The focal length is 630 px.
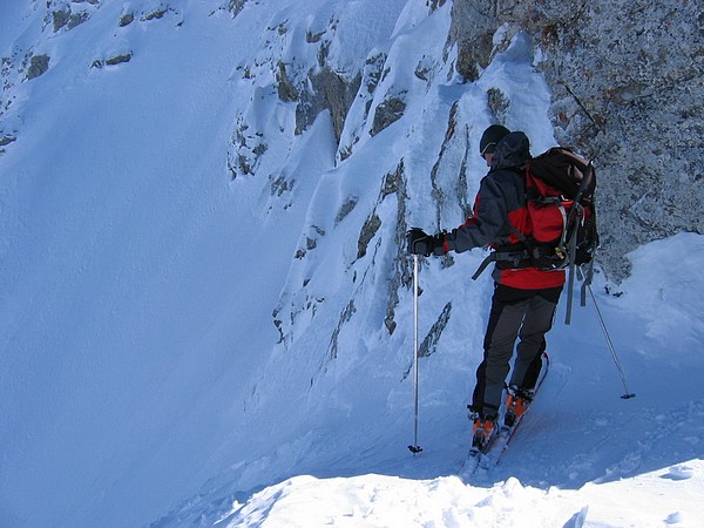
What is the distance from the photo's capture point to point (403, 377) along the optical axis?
814cm

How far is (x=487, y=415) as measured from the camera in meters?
4.93

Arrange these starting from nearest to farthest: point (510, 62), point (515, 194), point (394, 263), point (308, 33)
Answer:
point (515, 194) < point (510, 62) < point (394, 263) < point (308, 33)

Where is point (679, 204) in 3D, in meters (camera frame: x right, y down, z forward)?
(3.25, -0.59, 6.25)

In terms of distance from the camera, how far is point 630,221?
6617mm

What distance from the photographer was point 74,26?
55.8m

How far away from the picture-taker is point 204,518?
5012 millimetres

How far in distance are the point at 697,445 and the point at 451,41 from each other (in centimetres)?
1013

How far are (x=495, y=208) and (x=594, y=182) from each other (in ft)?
2.85

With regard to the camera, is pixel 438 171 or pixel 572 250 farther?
pixel 438 171

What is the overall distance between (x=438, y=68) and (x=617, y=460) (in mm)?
11567

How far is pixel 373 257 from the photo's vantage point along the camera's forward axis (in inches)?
455

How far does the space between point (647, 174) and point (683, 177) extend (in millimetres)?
364

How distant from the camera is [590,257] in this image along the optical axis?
16.7ft

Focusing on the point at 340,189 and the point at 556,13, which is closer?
the point at 556,13

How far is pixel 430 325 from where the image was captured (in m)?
8.34

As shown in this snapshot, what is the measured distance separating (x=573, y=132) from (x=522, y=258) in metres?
3.14

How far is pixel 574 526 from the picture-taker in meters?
3.46

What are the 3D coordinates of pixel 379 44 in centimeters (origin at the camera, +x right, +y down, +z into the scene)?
(93, -740, 2122)

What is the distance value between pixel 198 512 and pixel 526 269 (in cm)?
357

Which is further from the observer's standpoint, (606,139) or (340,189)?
(340,189)

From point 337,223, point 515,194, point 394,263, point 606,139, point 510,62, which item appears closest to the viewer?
point 515,194

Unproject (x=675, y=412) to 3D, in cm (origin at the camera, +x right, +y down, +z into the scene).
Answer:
(251, 115, 490)
